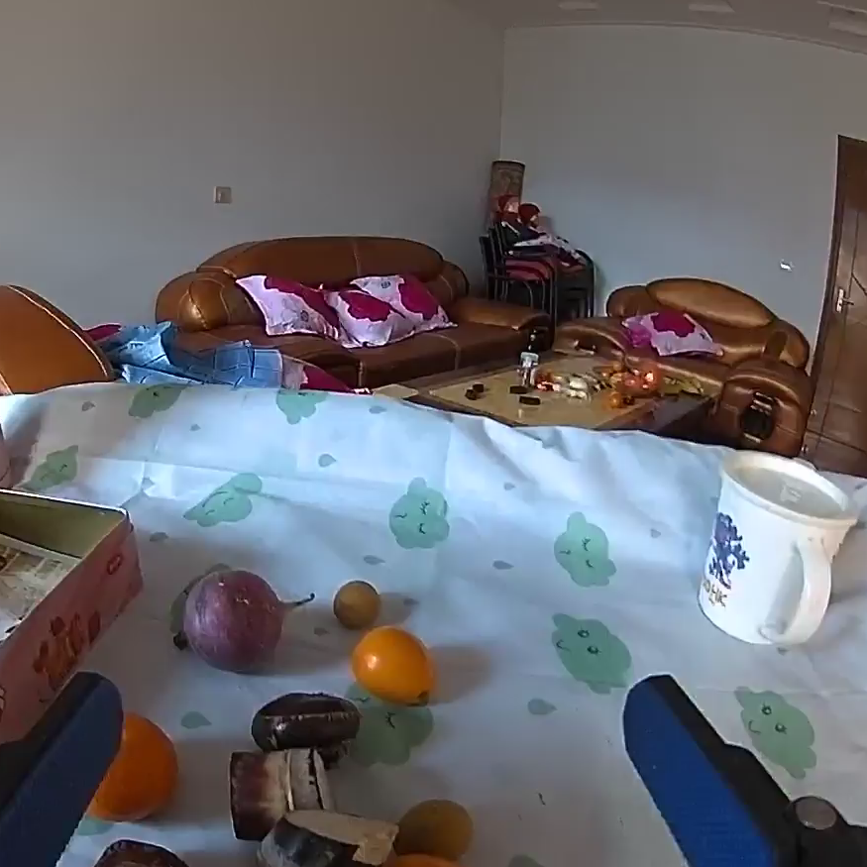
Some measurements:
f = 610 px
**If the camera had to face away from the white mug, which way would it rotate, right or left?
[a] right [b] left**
b

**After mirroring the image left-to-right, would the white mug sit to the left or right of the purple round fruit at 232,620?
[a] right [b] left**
b

